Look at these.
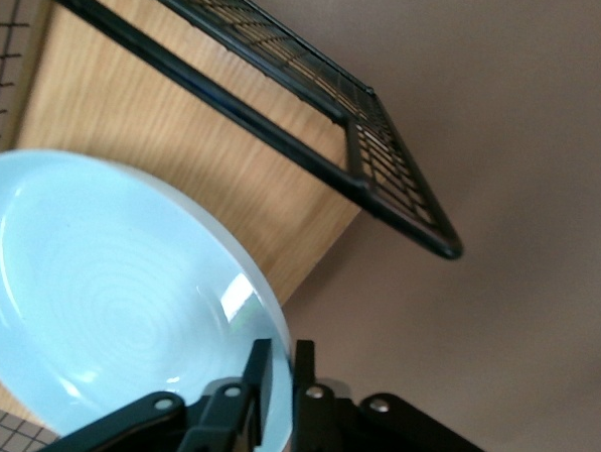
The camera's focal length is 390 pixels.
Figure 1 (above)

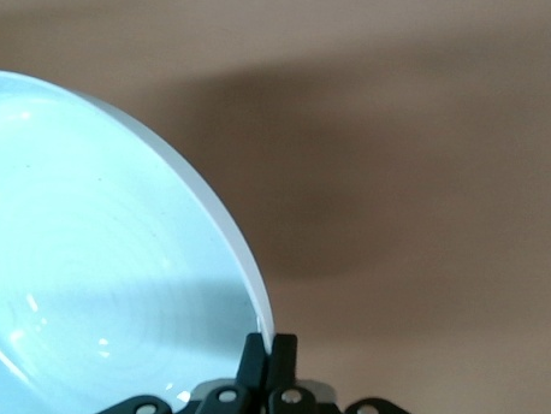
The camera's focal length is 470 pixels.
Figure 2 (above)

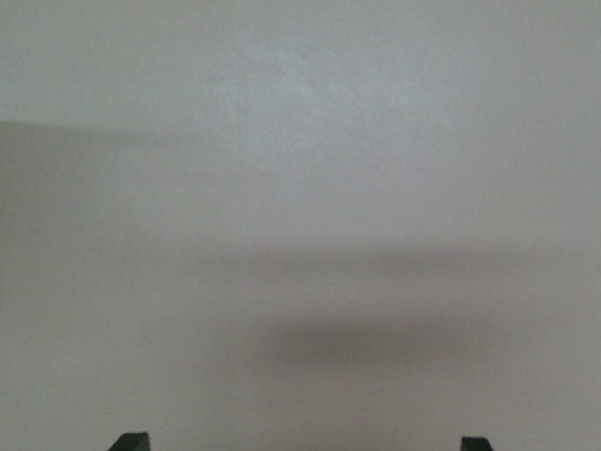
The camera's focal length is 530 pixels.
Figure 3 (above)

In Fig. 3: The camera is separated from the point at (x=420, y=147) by 52.9 centimeters.
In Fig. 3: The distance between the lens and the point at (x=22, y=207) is 56.8 centimeters.
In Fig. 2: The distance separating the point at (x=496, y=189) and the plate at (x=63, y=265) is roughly 34.5 centimeters.
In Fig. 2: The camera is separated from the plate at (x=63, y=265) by 19.3 centimeters.
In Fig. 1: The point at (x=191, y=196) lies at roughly 18.1 centimeters from the camera.
